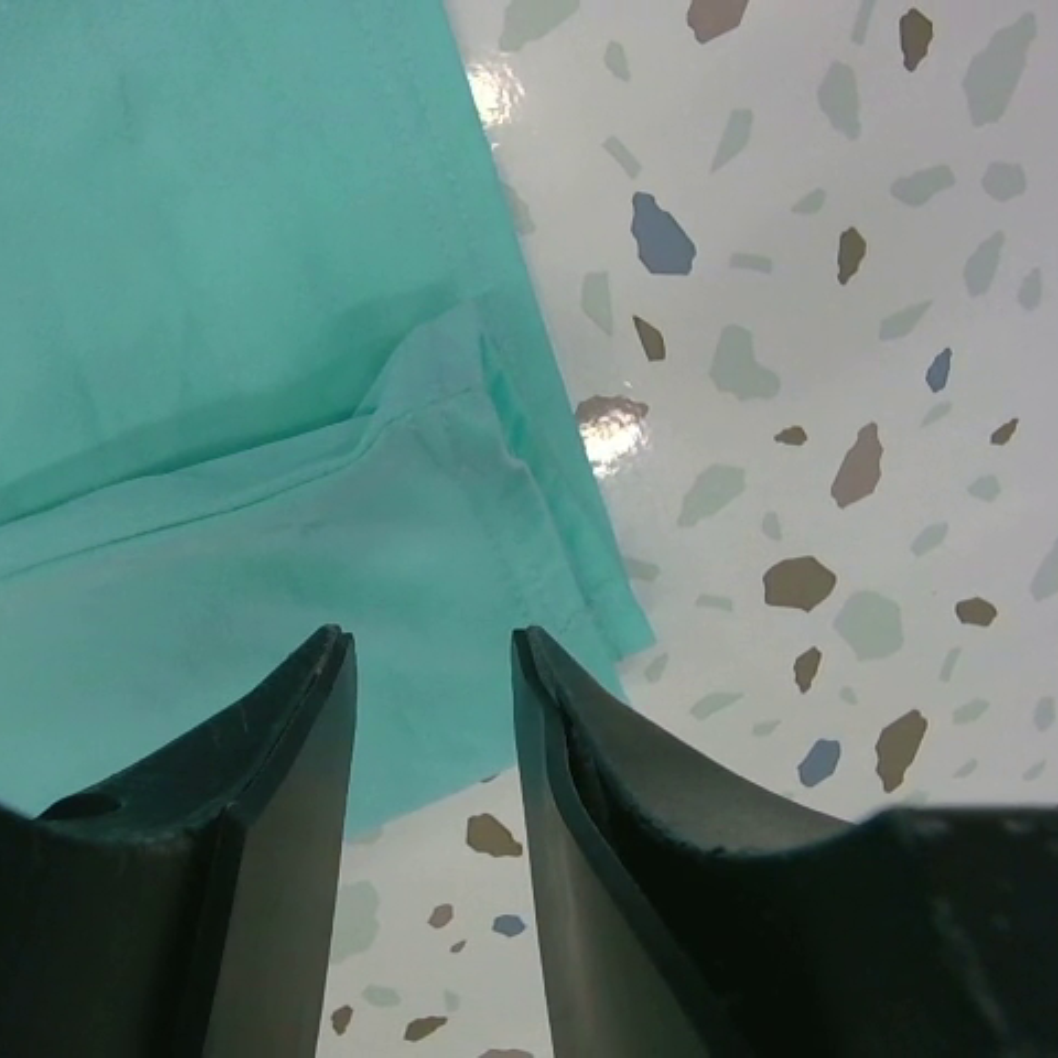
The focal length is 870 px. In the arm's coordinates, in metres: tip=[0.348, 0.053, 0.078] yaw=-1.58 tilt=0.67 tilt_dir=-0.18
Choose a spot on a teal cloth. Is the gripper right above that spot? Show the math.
Teal cloth: at (16, 662)
Where the gripper would land: (399, 560)
Offset right in the image ≈ -0.091 m
Offset up in the image ≈ -0.022 m
Image right, in the arm's axes = (cos(yaw), sin(yaw)) = (cos(-1.58), sin(-1.58)) = (-0.009, -1.000)
Image up, in the arm's axes = (-sin(yaw), cos(yaw)) = (1.000, -0.009)
Move = offset right × image right + offset up × image up = -0.091 × (-0.009, -1.000) + (-0.022) × (1.000, -0.009) = (-0.021, 0.091) m
Target = tip + move = (0.348, 0.053) + (-0.021, 0.091) = (0.327, 0.144) m
Length of the move = √((-0.021)² + 0.091²) = 0.093 m
Lined up (within 0.02 m)? 0.093 ≥ 0.02, so no
